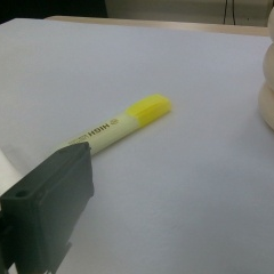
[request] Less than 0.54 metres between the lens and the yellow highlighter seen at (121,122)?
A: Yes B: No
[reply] A: Yes
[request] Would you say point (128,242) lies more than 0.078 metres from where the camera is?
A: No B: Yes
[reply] B: Yes
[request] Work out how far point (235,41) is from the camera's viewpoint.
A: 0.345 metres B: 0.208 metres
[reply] A: 0.345 metres
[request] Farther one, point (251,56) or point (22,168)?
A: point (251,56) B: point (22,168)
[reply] A: point (251,56)
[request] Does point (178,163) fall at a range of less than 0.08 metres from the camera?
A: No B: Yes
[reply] A: No
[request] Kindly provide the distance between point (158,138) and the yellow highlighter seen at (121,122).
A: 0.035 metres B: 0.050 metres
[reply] A: 0.035 metres
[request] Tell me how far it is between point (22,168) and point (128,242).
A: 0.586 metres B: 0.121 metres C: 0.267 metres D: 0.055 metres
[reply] B: 0.121 metres
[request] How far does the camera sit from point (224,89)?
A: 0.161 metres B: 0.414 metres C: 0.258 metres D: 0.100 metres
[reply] C: 0.258 metres
